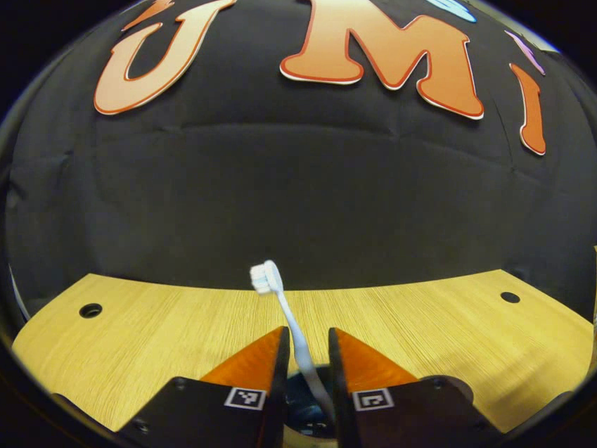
(1) In this image, which is closer: pixel [493, 291] or pixel [323, 64]?
Solution: pixel [323, 64]
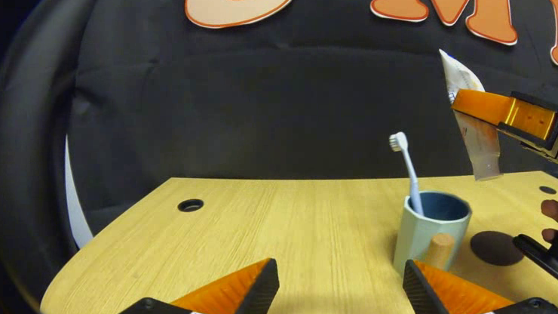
(2) In this image, which is closer: the cup near [429, 229] or the coaster near [496, 247]?
Solution: the cup
